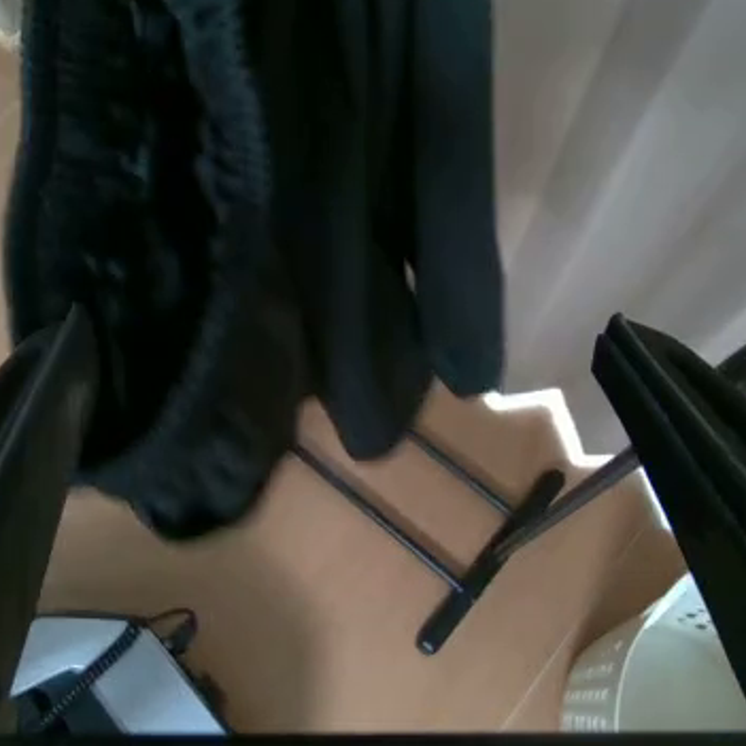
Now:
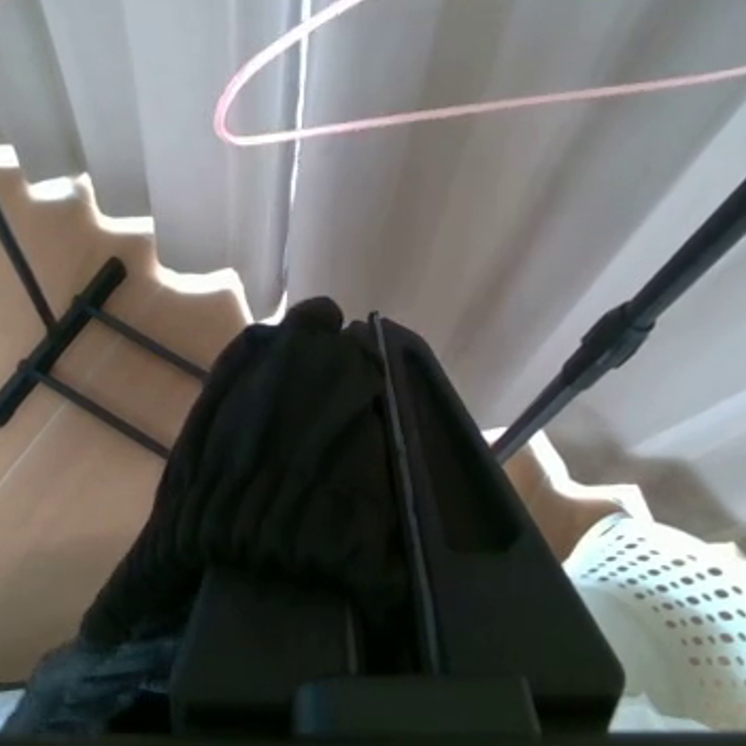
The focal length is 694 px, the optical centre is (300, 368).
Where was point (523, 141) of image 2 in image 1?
[676, 172]
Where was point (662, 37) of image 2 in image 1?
out of view
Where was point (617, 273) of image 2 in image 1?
out of view
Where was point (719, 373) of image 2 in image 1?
out of view
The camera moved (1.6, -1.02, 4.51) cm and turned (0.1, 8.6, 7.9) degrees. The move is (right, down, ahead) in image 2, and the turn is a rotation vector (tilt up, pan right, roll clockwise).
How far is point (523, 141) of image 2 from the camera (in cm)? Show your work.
Match in image 1: (676, 172)
Lens distortion: small
Without the rotation = (676, 172) rotated by (-0.1, -8.6, -7.9) degrees = (523, 146)
Disparity in y = 146 - 141 = 5 px, too small to triangulate
Estimated depth ≈ 73.7 cm
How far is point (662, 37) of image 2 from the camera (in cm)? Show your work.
Match in image 1: out of view, so can't triangulate
Estimated depth ≈ 58.1 cm
